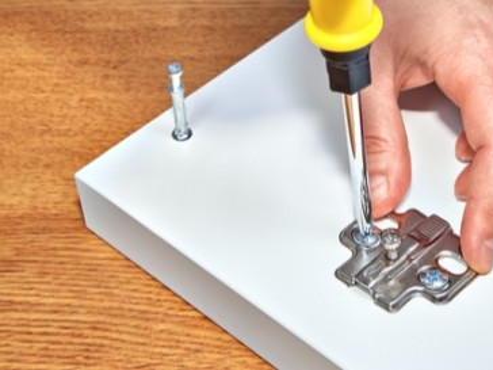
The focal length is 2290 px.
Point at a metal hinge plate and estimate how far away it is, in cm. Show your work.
Location: (406, 262)
Endpoints: (336, 270), (462, 259)
Size in pixels = √((462 - 336)² + (270 - 259)²) = 126 px
Actual size ≈ 5.4 cm
Depth = focal length · actual size / size in pixels = 2290 · 5.4 / 126 = 98.1 cm
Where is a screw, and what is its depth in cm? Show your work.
Location: (178, 102)
Endpoints: (172, 63), (183, 140)
Size in pixels = √((183 - 172)² + (140 - 63)²) = 78 px
Actual size ≈ 3.5 cm
Depth = focal length · actual size / size in pixels = 2290 · 3.5 / 78 = 102.8 cm
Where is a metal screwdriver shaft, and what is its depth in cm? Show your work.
Location: (358, 170)
Endpoints: (350, 94), (366, 244)
Size in pixels = √((366 - 350)² + (244 - 94)²) = 151 px
Actual size ≈ 6.4 cm
Depth = focal length · actual size / size in pixels = 2290 · 6.4 / 151 = 97.1 cm
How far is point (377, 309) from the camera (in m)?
0.96
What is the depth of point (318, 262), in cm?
97.8
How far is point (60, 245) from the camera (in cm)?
102.2
